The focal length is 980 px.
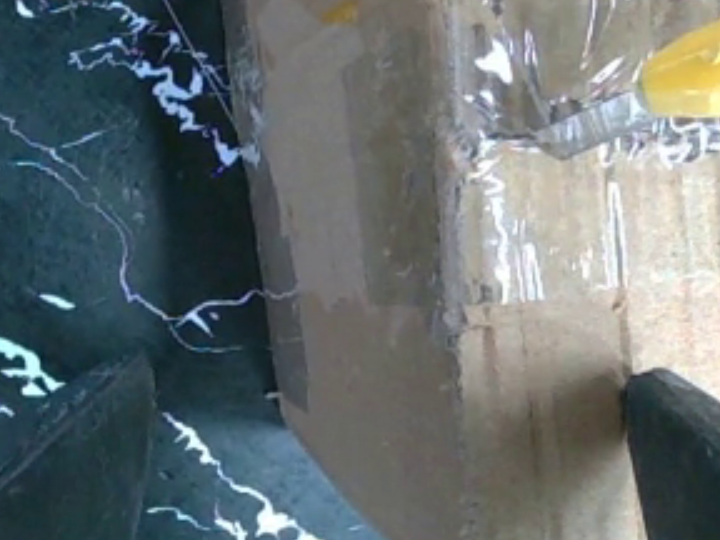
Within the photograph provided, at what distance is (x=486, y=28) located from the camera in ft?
0.46

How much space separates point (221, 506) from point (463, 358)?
0.609ft

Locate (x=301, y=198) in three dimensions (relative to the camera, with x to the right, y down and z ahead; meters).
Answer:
(-0.014, -0.017, 0.234)

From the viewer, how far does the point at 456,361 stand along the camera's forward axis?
0.465 ft

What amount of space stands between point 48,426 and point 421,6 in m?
0.08

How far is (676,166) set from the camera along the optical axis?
0.485ft

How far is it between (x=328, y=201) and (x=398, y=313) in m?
0.05

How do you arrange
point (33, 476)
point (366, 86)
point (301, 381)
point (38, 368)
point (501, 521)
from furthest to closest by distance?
point (38, 368)
point (301, 381)
point (366, 86)
point (501, 521)
point (33, 476)

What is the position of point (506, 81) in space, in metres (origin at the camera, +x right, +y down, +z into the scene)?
(0.021, -0.028, 0.141)

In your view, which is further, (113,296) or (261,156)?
(113,296)

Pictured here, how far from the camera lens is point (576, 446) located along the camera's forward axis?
147mm

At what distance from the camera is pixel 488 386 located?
0.467 ft

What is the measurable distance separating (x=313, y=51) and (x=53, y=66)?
0.12 metres

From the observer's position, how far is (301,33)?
21.1cm

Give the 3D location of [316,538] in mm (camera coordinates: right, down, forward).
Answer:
(-14, 86, 315)

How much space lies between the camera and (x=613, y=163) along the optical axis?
0.14 m

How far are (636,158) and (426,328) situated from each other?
4.2cm

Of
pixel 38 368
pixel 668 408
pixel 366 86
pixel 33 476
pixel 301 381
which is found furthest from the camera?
pixel 38 368

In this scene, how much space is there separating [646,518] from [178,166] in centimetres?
20.2

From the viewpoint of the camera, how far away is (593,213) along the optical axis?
0.14 metres

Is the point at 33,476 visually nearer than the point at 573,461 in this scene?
Yes

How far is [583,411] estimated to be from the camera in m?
0.15
